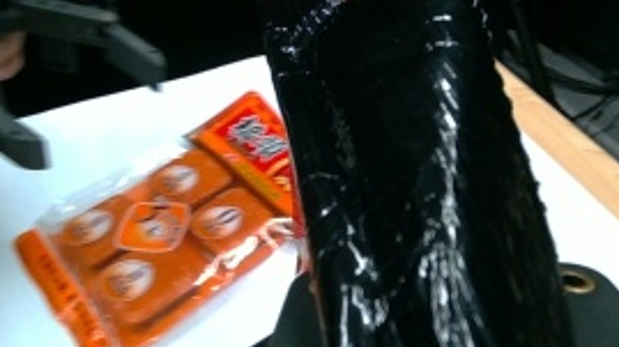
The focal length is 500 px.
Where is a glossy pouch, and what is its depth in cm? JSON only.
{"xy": [429, 244], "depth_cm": 5.7}
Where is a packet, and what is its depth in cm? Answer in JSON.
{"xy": [148, 242], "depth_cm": 39.5}
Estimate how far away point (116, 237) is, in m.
0.397
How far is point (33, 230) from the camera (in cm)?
41.6
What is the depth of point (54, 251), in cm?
39.9
